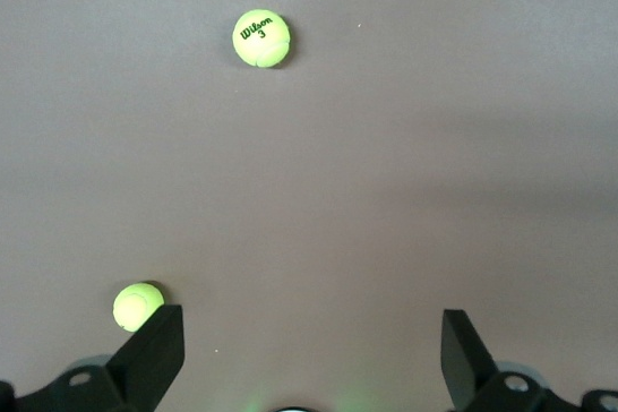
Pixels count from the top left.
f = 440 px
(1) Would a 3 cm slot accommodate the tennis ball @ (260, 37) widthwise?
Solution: Nope
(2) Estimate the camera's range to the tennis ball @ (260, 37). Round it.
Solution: Roughly 51 cm
